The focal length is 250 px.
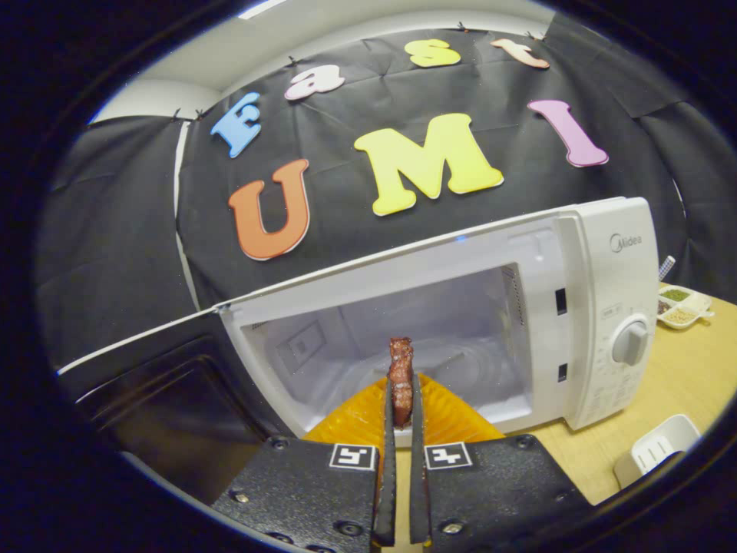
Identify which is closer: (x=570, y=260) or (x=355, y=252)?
(x=570, y=260)

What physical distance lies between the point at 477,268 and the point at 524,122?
64.4 cm

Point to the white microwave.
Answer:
[609,292]

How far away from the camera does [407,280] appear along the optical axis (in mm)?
185

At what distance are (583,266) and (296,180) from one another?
2.314 feet

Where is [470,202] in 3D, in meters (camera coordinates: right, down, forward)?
(0.241, -0.205, 0.532)

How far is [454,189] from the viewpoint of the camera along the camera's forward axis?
1.767ft

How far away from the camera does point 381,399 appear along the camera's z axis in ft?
0.352

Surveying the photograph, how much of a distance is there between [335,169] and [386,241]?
273 mm

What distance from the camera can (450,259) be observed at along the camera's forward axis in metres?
0.168

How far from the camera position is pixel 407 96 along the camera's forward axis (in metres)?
0.527

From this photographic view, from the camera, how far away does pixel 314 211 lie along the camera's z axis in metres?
0.649

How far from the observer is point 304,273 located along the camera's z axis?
0.674 meters

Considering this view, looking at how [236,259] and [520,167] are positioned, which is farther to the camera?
[236,259]

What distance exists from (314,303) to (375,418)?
0.147 m

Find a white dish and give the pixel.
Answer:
(656, 445)

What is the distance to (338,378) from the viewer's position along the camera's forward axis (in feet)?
1.280

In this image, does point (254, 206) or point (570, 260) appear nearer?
point (570, 260)

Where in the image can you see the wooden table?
(690, 369)

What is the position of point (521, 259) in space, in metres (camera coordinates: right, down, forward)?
(0.107, -0.014, 0.149)
